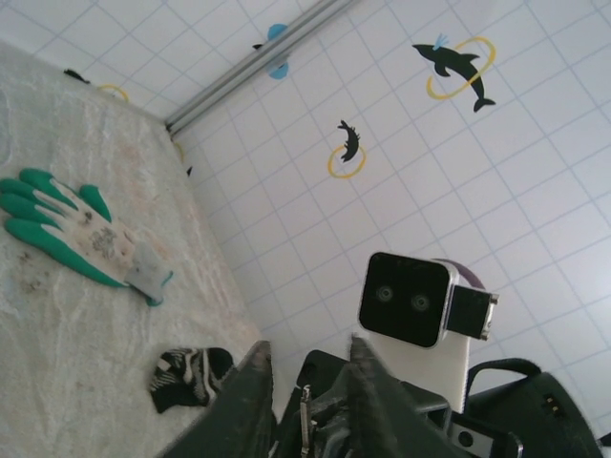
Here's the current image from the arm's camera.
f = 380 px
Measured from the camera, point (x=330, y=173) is 76.5 cm away.
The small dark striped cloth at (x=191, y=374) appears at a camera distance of 46.2 cm.
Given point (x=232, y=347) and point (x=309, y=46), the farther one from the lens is point (x=309, y=46).
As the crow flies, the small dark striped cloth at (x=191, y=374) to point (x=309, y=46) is 67.7 cm.
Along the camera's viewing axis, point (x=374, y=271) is 19.2 cm out.
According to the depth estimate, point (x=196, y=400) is 46.6 cm from the camera.
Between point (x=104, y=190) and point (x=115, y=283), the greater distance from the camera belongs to point (x=104, y=190).
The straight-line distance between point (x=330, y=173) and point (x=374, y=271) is 59.0 cm.
